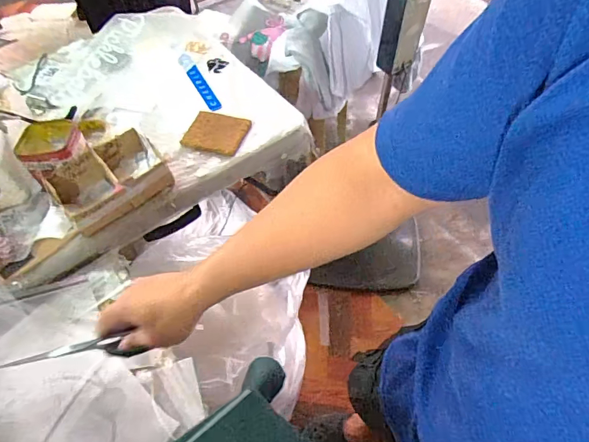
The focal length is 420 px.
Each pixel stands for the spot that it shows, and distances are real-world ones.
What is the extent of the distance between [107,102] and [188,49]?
9.26 inches

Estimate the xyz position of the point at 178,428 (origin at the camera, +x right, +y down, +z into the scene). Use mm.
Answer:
(-152, 271, 536)

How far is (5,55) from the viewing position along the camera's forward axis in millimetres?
2218

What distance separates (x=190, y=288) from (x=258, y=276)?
6.8cm

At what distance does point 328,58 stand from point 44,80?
0.682m

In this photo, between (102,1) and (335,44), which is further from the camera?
(102,1)

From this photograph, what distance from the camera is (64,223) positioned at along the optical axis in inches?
25.23

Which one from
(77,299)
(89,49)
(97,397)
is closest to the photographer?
(97,397)

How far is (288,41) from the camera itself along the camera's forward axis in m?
1.007

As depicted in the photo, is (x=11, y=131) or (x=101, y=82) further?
(x=101, y=82)

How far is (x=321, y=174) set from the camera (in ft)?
1.250

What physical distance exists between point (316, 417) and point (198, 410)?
68.2 centimetres

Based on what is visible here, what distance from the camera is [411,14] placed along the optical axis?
2.710 ft

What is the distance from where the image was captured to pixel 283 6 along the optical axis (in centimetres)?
140.3

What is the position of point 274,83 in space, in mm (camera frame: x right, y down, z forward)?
(-55, -380, 1157)

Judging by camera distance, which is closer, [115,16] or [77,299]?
[77,299]

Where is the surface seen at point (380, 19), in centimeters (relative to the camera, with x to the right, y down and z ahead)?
(21.1, -49.8, 104.4)

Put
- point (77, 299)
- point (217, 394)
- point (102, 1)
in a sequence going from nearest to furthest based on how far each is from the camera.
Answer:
point (77, 299) → point (217, 394) → point (102, 1)

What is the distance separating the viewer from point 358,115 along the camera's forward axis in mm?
1901

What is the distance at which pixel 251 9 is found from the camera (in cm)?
137.2

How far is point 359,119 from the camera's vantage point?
6.275 feet

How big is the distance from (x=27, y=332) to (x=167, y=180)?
1.032 feet

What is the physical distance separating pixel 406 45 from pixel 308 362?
0.894 m
